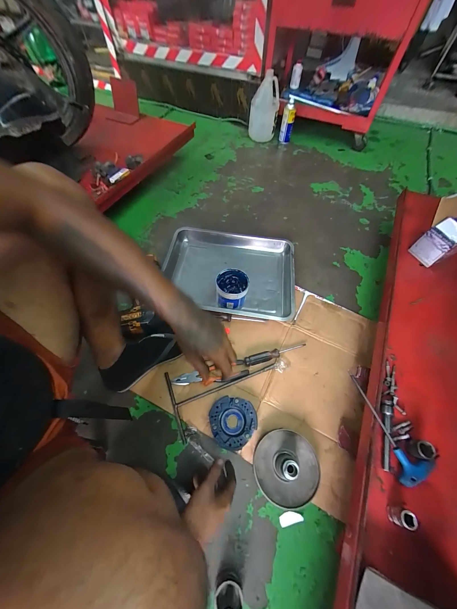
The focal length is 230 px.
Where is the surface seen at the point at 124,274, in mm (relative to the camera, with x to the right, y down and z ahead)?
(-148, -42, 321)

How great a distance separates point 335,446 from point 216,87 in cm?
188.0

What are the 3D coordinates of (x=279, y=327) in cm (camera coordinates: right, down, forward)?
(16.0, 7.2, 70.5)

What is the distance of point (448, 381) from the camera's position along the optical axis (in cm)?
49.6

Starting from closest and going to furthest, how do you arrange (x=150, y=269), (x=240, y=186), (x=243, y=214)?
(x=150, y=269) → (x=243, y=214) → (x=240, y=186)

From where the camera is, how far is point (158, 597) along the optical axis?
129mm

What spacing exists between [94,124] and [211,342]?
127.8 centimetres

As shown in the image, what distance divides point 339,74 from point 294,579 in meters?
2.29

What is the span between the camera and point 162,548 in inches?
5.75

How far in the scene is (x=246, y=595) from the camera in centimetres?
42.3

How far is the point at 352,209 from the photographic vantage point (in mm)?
1001

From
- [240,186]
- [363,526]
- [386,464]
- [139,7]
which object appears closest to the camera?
[363,526]

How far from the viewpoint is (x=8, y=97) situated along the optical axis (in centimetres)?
53.2

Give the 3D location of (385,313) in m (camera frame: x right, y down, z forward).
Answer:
(0.391, 0.022, 0.560)

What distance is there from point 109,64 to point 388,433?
247.4 centimetres

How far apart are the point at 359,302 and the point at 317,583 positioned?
2.279 ft

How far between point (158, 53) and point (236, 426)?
2000mm

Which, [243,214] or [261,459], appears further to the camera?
[243,214]

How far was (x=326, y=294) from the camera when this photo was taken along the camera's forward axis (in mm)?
783

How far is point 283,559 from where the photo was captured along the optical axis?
45.2 cm

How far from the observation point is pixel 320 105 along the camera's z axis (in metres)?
1.21

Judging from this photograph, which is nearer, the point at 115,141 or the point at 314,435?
the point at 314,435

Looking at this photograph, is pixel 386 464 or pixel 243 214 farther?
pixel 243 214
